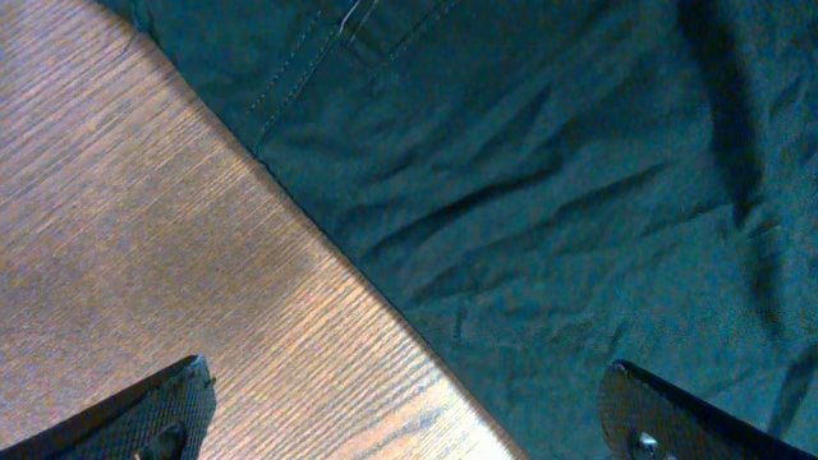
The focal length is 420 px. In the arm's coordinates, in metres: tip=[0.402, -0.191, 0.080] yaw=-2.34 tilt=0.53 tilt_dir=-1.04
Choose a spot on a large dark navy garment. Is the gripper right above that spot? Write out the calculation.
Large dark navy garment: at (543, 155)
Going straight down, the gripper lands at: (374, 323)
Gap right in the picture ≈ 0.083 m
Gap up in the picture ≈ 0.081 m
Picture right, in the arm's axes = (cos(yaw), sin(yaw)) = (cos(-2.34), sin(-2.34)) = (-0.696, -0.718)
Picture up, in the arm's axes = (-sin(yaw), cos(yaw)) = (0.718, -0.696)
Move = gap right × picture right + gap up × picture up = 0.083 × (-0.696, -0.718) + 0.081 × (0.718, -0.696) = (0.000, -0.116) m
New position = tip + move = (0.402, -0.191) + (0.000, -0.116) = (0.402, -0.307) m
Distance to move = √(0.000² + (-0.116)²) = 0.116 m
Lined up (within 0.02 m)? 0.116 ≥ 0.02, so no
